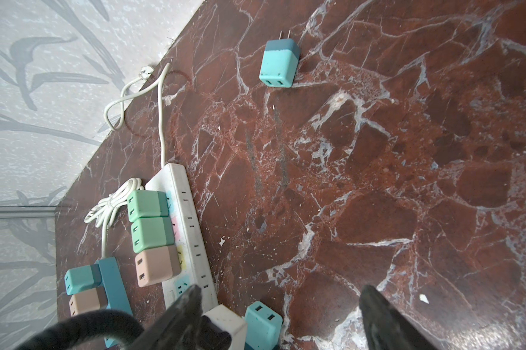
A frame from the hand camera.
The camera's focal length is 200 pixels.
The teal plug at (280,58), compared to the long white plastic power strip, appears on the right side in the image.
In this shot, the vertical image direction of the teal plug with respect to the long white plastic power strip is up.
